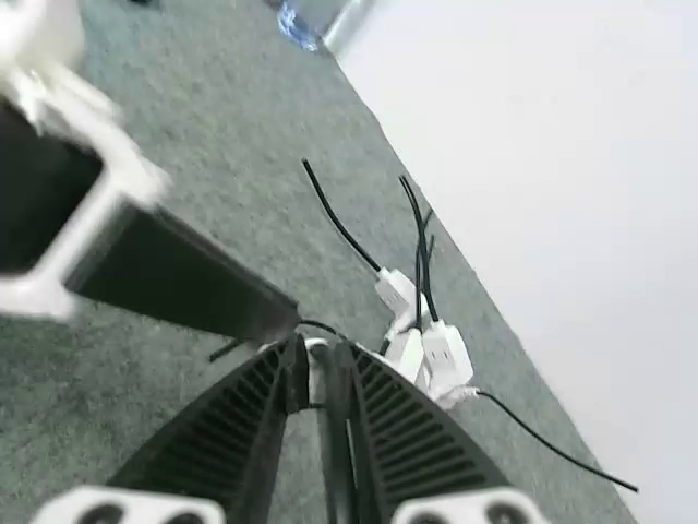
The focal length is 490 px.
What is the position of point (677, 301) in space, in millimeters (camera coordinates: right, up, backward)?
(314, -43, -467)

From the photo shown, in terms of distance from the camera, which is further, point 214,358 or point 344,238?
point 344,238

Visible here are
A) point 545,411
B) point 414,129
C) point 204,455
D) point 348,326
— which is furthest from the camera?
point 414,129

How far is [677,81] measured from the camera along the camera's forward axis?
0.437 meters

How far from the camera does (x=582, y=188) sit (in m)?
0.502

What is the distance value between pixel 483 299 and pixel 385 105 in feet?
0.915

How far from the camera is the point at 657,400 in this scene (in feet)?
1.617

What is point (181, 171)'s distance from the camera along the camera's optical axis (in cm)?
40.5

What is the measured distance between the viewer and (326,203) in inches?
18.87

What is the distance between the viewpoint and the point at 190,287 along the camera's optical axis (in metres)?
0.117

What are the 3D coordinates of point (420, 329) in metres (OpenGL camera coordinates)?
(0.068, -0.065, -0.443)

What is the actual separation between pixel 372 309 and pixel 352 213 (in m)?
0.106

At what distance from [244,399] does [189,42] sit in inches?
18.91

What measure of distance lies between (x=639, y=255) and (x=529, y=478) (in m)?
0.236

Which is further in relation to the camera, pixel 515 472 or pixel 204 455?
pixel 515 472

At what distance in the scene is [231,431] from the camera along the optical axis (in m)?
0.094

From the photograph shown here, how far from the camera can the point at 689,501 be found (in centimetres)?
49.1
